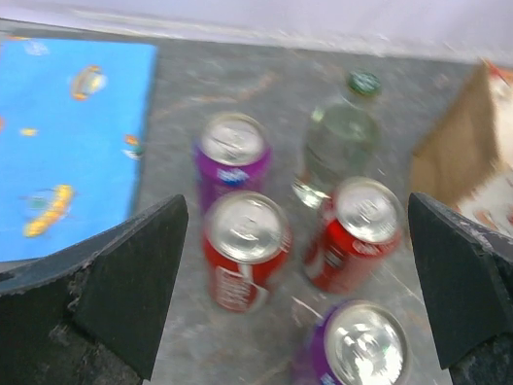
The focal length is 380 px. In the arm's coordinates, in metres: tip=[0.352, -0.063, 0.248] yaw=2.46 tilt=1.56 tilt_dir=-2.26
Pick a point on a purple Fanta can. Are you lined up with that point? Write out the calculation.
Purple Fanta can: pixel (232, 153)
Going straight down, the gripper lands at: (255, 340)
Gap right in the image ≈ -0.033 m
Gap up in the image ≈ 0.111 m
Image right, in the arm's axes = (cos(yaw), sin(yaw)) = (cos(2.46), sin(2.46)) = (-0.777, 0.630)
Image up, in the arm's axes = (-sin(yaw), cos(yaw)) = (-0.630, -0.777)
Move = gap right * image right + gap up * image up = -0.033 * (-0.777, 0.630) + 0.111 * (-0.630, -0.777) = (-0.044, -0.107) m
New position = tip + move = (0.352, -0.063) + (-0.044, -0.107) = (0.308, -0.170) m
Length of the move = sqrt((-0.044)^2 + (-0.107)^2) = 0.116 m
Lined up (within 0.02 m)? 0.116 >= 0.02, so no
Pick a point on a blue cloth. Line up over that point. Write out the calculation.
Blue cloth: pixel (66, 100)
Going straight down, the gripper lands at: (255, 340)
Gap right in the image ≈ -0.232 m
Gap up in the image ≈ 0.240 m
Image right, in the arm's axes = (cos(yaw), sin(yaw)) = (cos(2.46), sin(2.46)) = (-0.777, 0.630)
Image up, in the arm's axes = (-sin(yaw), cos(yaw)) = (-0.630, -0.777)
Move = gap right * image right + gap up * image up = -0.232 * (-0.777, 0.630) + 0.240 * (-0.630, -0.777) = (0.029, -0.333) m
New position = tip + move = (0.352, -0.063) + (0.029, -0.333) = (0.381, -0.396) m
Length of the move = sqrt(0.029^2 + (-0.333)^2) = 0.334 m
Already lined up (within 0.02 m)? 0.334 >= 0.02, so no
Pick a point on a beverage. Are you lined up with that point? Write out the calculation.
Beverage: pixel (359, 233)
Going straight down, the gripper lands at: (255, 340)
Gap right in the image ≈ 0.066 m
Gap up in the image ≈ 0.049 m
Image right, in the arm's axes = (cos(yaw), sin(yaw)) = (cos(2.46), sin(2.46)) = (-0.777, 0.630)
Image up, in the arm's axes = (-sin(yaw), cos(yaw)) = (-0.630, -0.777)
Move = gap right * image right + gap up * image up = 0.066 * (-0.777, 0.630) + 0.049 * (-0.630, -0.777) = (-0.082, 0.004) m
New position = tip + move = (0.352, -0.063) + (-0.082, 0.004) = (0.270, -0.059) m
Length of the move = sqrt((-0.082)^2 + 0.004^2) = 0.082 m
Lined up (within 0.02 m)? 0.082 >= 0.02, so no
